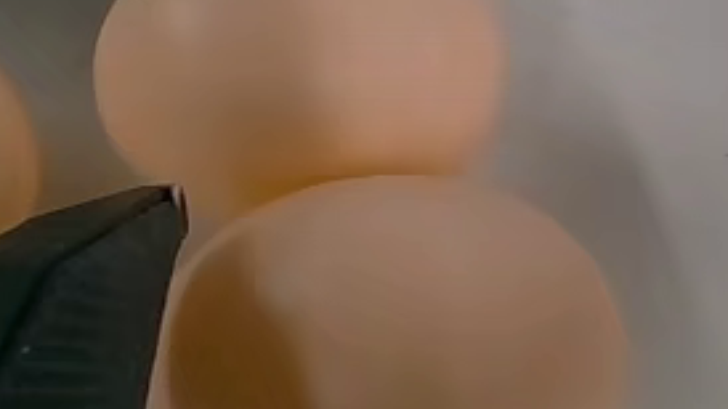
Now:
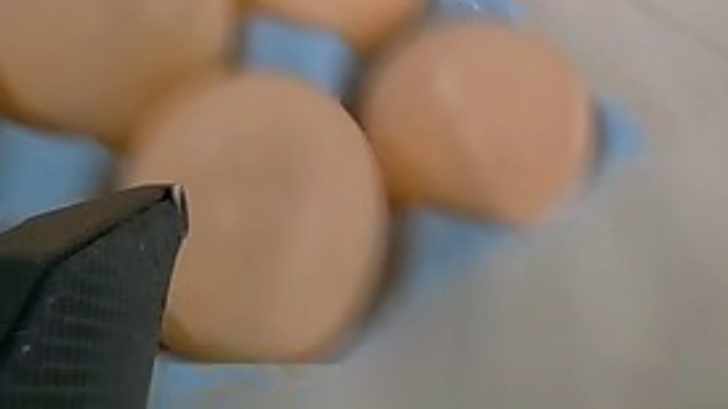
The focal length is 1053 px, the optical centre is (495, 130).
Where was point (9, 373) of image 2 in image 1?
on the gripper
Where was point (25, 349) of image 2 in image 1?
on the gripper
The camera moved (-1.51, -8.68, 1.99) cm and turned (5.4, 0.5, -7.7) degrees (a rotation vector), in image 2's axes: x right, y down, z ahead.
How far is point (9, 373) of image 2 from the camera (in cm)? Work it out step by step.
Match in image 1: it moves with the camera, so can't triangulate
Estimated depth ≈ 6.5 cm
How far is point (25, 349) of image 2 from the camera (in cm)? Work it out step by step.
Match in image 1: it moves with the camera, so can't triangulate
Estimated depth ≈ 6.7 cm
